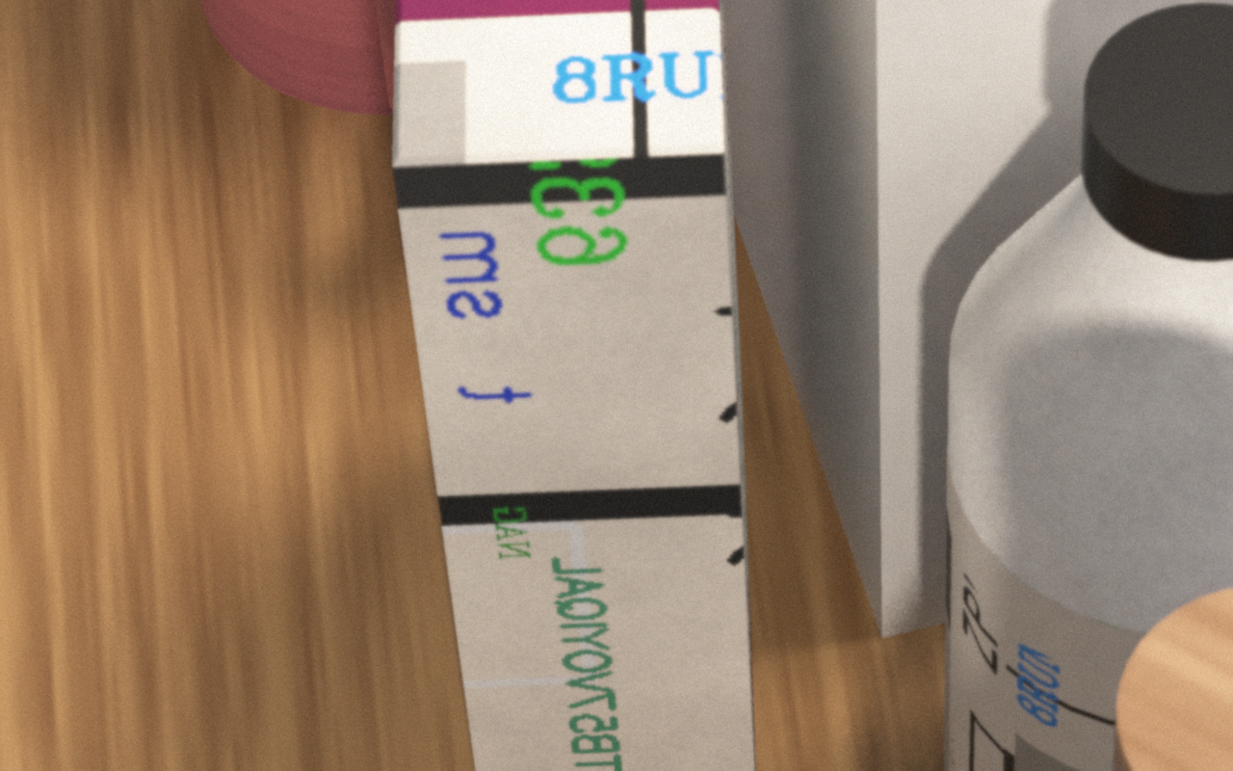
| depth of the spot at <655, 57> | 0.579 m |
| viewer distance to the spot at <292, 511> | 0.754 m |
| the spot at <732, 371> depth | 0.605 m |
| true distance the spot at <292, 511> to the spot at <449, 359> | 0.156 m |
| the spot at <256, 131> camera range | 0.801 m |
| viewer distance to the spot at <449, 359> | 0.603 m |
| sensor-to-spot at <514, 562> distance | 0.639 m |
